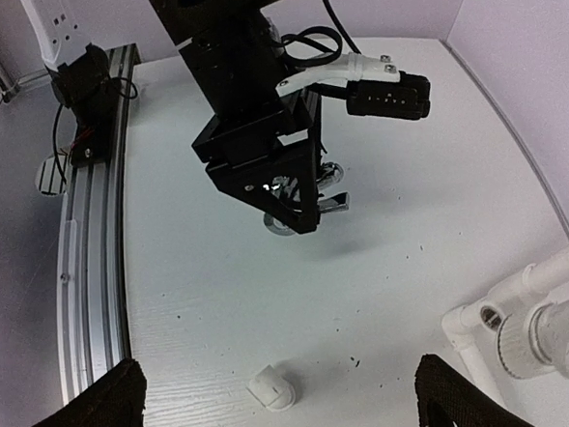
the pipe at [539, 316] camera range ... 12.2 centimeters
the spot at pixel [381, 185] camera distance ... 46.6 centimeters
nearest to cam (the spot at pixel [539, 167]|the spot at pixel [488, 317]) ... the spot at pixel [488, 317]
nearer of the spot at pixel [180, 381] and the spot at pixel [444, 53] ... the spot at pixel [180, 381]
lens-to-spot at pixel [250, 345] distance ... 35.7 centimeters
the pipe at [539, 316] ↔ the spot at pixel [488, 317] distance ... 13.7 centimeters
